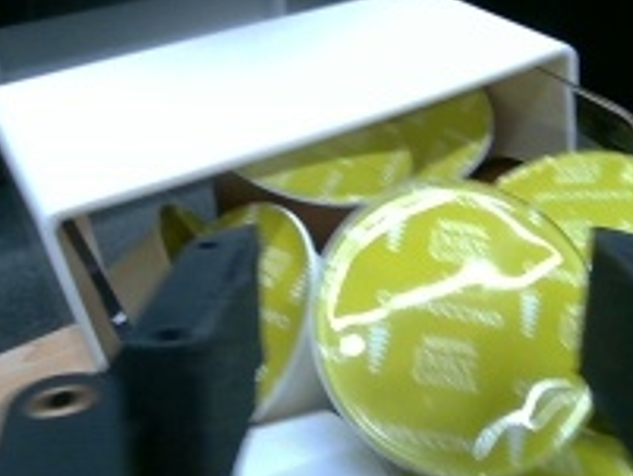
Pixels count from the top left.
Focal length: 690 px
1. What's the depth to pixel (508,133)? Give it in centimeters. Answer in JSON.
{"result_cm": 19.9}
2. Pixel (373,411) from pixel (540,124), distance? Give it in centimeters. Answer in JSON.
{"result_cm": 11.1}
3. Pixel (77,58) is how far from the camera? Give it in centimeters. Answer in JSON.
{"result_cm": 172.2}
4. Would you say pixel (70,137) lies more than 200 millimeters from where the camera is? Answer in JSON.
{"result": false}
